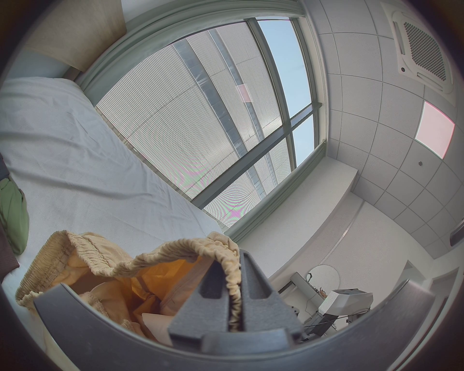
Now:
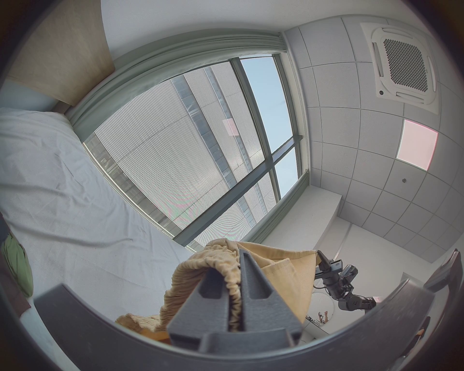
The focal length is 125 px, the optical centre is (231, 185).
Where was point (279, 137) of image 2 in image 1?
[298, 103]
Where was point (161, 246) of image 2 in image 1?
[180, 205]
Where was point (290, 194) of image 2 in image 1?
[305, 165]
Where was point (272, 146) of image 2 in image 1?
[291, 112]
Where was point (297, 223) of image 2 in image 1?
[312, 193]
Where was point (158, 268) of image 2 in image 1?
[179, 225]
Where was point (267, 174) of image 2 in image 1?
[284, 140]
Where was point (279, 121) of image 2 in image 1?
[297, 85]
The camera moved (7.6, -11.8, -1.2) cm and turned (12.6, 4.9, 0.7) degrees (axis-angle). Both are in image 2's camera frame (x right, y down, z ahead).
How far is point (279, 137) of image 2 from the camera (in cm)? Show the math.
Match in image 1: (298, 103)
Lens distortion: too large to triangulate
Depth ≈ 194.4 cm
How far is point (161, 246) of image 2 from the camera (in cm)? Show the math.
Match in image 1: (180, 205)
Lens distortion: too large to triangulate
Depth ≈ 84.0 cm
